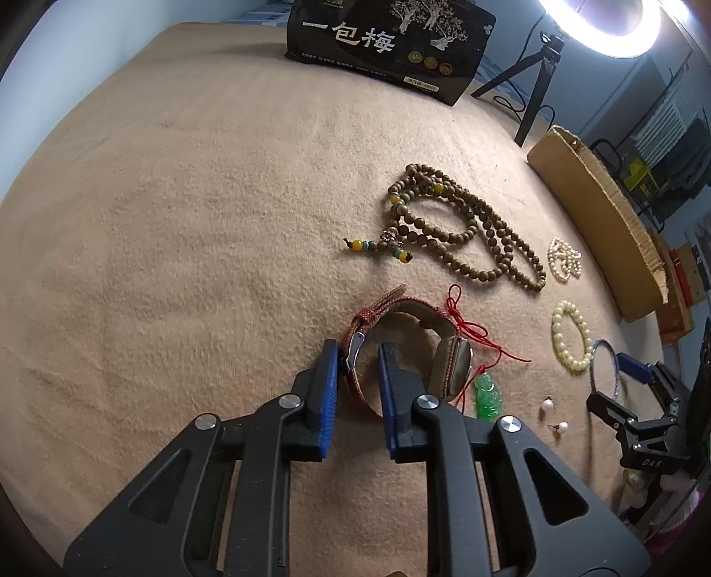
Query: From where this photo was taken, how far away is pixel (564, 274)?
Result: 7.8 in
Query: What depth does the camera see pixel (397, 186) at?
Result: 6.5 in
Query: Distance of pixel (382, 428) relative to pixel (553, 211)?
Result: 11.2 in
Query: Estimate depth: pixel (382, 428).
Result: 4.3 in
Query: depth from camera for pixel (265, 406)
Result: 2.9 in
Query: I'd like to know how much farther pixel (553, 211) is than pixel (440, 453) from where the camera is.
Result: 7.3 in
